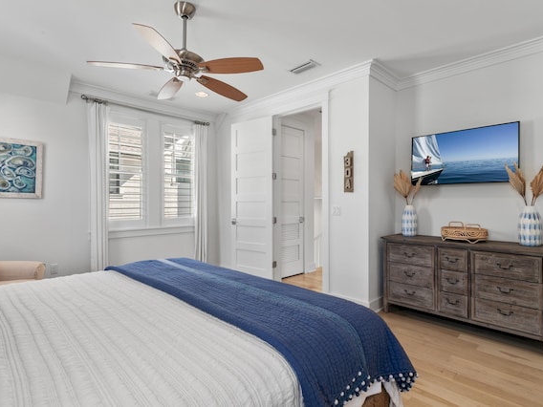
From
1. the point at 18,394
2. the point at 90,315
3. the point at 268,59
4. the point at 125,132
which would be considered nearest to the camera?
the point at 18,394

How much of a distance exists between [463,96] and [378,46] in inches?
44.3

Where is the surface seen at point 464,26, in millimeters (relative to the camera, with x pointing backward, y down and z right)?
(-2584, -1466, 1593)

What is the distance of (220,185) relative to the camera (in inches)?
202

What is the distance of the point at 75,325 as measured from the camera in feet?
4.54

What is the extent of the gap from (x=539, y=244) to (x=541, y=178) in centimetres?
55

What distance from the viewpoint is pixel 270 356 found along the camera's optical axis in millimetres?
1093

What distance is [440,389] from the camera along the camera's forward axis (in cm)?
205

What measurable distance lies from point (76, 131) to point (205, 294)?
10.4 feet

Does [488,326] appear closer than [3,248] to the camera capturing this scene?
Yes

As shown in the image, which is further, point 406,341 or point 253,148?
point 253,148

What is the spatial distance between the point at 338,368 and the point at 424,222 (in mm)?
2778

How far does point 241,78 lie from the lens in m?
3.65

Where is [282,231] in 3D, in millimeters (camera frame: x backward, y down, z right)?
(-4844, 437, 170)

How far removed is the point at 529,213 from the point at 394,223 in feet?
4.27

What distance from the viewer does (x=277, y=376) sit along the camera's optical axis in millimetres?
1029

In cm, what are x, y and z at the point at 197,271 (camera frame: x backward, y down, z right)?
(-225, 49, -53)

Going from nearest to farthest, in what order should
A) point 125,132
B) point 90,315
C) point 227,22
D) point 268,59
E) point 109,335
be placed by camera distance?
1. point 109,335
2. point 90,315
3. point 227,22
4. point 268,59
5. point 125,132

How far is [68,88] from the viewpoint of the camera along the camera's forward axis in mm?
3558

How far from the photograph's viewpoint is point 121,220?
4.14 m

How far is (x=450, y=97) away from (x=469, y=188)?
994 millimetres

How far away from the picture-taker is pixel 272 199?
14.0 feet

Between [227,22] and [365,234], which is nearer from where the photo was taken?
[227,22]
